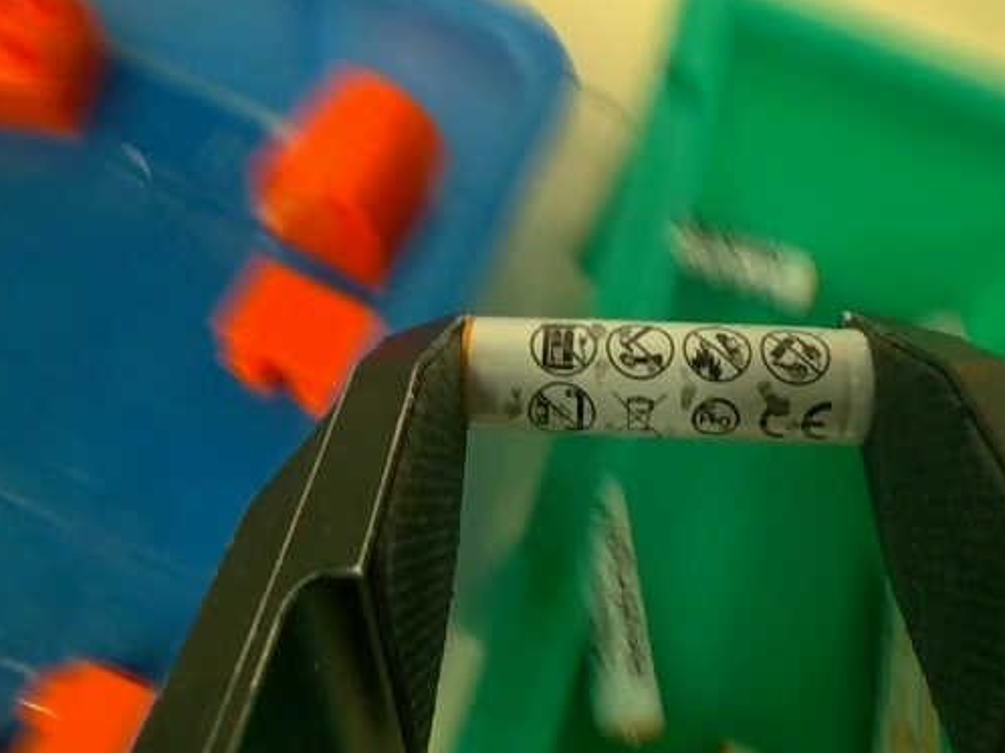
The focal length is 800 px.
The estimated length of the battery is 5 cm.
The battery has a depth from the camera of 9 cm.
